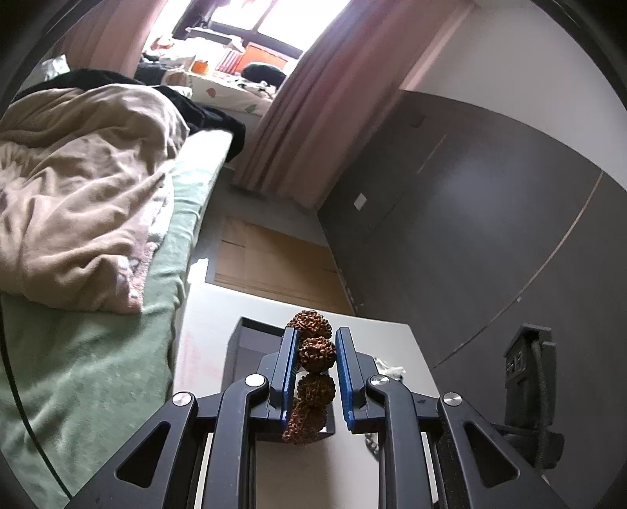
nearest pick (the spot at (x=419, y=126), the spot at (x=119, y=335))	the spot at (x=119, y=335)
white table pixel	(x=392, y=337)
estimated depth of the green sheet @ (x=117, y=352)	7.1 in
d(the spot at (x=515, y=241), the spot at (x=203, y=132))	47.8 in
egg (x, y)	no egg in view
